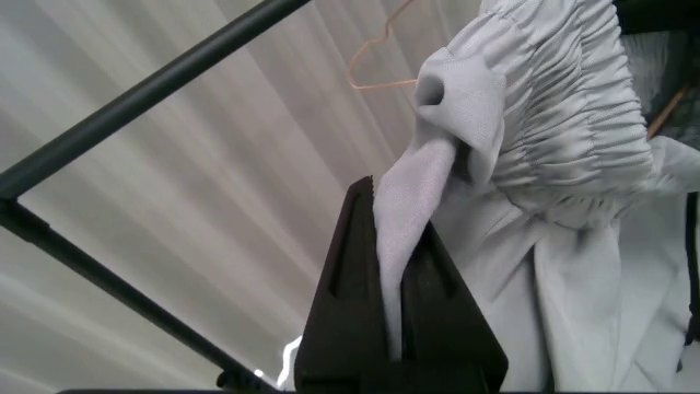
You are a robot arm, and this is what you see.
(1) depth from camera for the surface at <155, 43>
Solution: The depth is 82 centimetres.
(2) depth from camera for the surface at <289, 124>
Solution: The depth is 104 centimetres.
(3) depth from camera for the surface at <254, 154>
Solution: The depth is 104 centimetres.
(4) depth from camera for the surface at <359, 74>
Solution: The depth is 107 centimetres.
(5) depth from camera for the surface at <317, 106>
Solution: The depth is 106 centimetres.
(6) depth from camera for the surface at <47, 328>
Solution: The depth is 96 centimetres.
